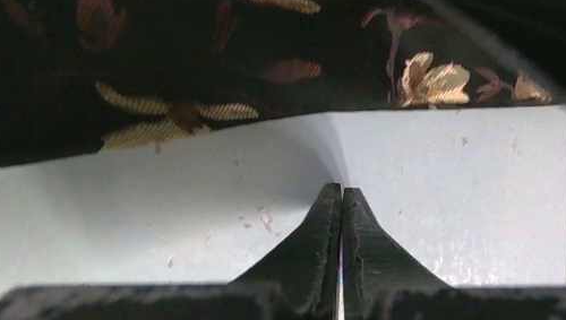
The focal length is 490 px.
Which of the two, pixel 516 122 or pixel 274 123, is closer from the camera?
pixel 274 123

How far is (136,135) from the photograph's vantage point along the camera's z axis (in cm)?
11.9

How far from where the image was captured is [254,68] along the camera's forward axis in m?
0.122

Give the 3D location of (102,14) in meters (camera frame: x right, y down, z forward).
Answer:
(-0.038, -0.031, 0.109)

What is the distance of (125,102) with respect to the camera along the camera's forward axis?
0.114 m

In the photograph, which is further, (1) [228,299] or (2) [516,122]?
(2) [516,122]

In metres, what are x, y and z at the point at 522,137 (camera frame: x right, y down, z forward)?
(0.091, -0.008, 0.175)

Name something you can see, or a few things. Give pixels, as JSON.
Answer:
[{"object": "tie", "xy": [148, 71]}]

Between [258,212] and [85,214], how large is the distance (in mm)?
45

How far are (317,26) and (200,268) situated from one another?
0.076 meters

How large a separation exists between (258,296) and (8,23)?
0.309ft

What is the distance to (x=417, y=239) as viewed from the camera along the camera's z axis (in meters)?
0.170

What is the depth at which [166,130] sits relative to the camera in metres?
0.120

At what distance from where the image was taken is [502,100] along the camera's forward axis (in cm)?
15.4

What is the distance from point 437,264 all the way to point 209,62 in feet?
0.372

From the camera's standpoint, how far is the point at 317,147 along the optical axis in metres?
0.147

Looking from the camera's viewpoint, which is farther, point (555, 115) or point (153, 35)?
point (555, 115)

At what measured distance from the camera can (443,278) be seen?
180mm
